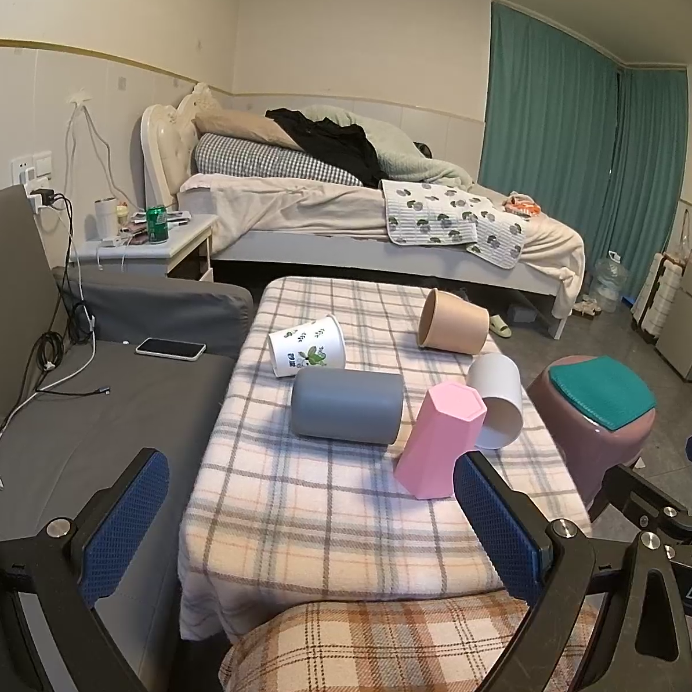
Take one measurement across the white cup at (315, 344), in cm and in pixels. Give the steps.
Actual span ≈ 8.7 cm
Endpoints: (270, 354), (344, 339)
Span in the image = √((344 - 270)² + (354 - 339)²) = 76 px
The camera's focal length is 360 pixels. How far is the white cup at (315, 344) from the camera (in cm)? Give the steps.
Depth = focal length · actual span / span in the image = 360 · 8.7 / 76 = 41.2 cm
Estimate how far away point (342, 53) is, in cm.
210.0
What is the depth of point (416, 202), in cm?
138.2
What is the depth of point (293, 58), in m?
2.14
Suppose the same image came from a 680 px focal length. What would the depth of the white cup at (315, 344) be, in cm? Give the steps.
Depth = focal length · actual span / span in the image = 680 · 8.7 / 76 = 77.8 cm
